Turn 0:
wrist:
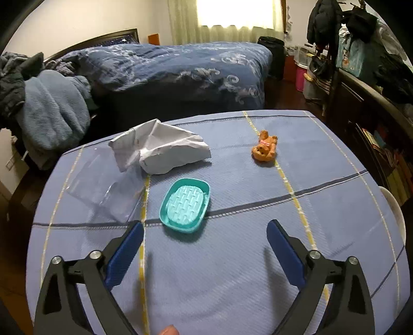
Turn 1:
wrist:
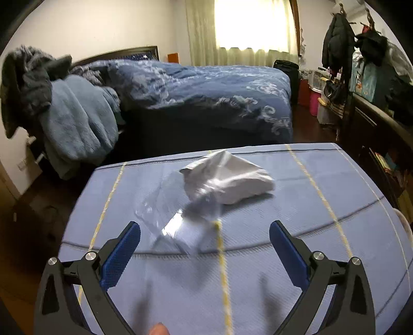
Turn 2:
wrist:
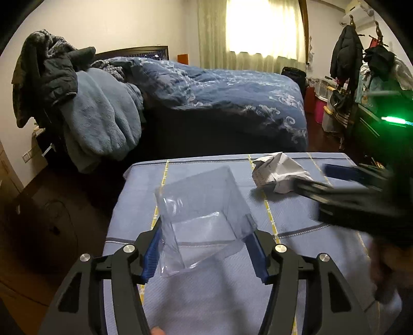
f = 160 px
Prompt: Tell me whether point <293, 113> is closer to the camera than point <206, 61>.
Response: Yes.

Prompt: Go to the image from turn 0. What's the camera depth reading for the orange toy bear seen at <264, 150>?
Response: 7.0 in.

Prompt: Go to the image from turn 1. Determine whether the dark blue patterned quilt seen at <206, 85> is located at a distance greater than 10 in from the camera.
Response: Yes.

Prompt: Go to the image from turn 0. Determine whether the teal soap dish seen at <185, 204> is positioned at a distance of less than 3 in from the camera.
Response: No.

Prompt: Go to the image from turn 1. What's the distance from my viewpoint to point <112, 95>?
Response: 19.4 in.

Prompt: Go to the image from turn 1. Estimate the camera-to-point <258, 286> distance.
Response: 4.5 in.

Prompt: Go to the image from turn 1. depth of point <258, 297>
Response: 4.2 in.

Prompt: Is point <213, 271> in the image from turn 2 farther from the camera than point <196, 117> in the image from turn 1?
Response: No.

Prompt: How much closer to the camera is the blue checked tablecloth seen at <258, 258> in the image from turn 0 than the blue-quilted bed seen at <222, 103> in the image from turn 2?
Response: 14.4 in.

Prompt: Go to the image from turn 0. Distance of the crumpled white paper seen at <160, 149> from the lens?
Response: 6.6 in.

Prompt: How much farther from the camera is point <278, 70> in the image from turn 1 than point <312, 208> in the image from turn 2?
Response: 42.9 in.

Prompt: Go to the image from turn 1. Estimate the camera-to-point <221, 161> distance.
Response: 7.5 in.

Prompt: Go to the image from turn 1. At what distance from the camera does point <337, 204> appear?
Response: 6.6 in.

